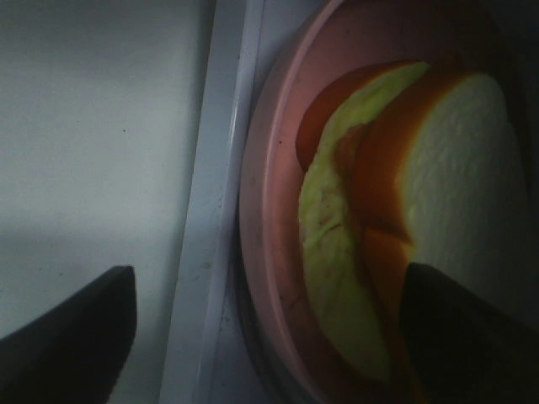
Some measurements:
Operator: in gripper frame, up/down to the plate near 269,168?
(1) 0.030 meters down
(2) 0.030 meters up
Robot: 2
Operator: The sandwich near 421,194 right of the gripper?
(1) Yes
(2) No
Robot: 1
Operator: Should the gripper go up or down in the onboard camera view so it's aimed squarely at the sandwich near 421,194?
(1) down
(2) up
Robot: 2
